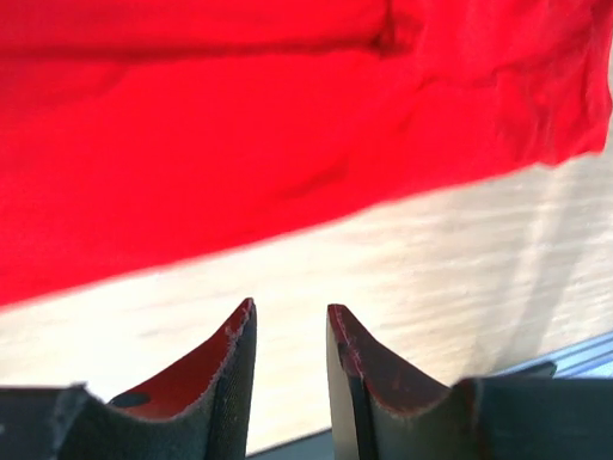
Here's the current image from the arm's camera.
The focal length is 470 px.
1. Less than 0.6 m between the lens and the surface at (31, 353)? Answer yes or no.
Yes.
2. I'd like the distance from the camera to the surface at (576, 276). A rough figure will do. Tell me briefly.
Close to 0.55 m.
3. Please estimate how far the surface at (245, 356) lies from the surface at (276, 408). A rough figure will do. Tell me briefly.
About 0.31 m.
